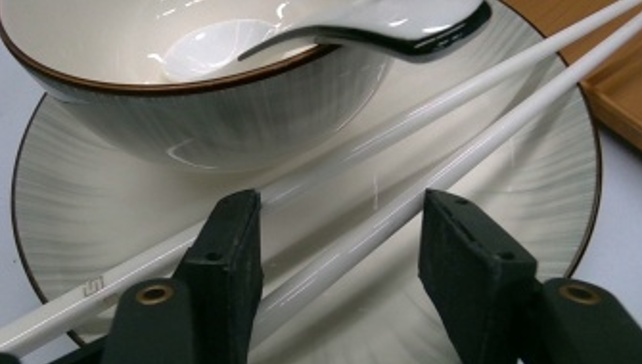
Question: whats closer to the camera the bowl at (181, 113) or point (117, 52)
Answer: The bowl at (181, 113)

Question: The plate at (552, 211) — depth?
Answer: 4.7 in

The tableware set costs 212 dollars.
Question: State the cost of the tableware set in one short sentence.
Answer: The tableware set costs 212 dollars.

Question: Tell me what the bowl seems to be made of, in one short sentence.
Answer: The bowl seems to be made of glazed ceramic.

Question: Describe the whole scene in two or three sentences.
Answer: A bowl with a dark brown rim sits on a matching pale plate, with a spoon resting in the bowl. Two long white sticks that look like chopsticks lie diagonally across the plate. The dark jaws of a gripper reach in from the bottom, and part of a brown, wood-like object shows at the upper right.

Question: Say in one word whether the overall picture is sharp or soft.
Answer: Soft

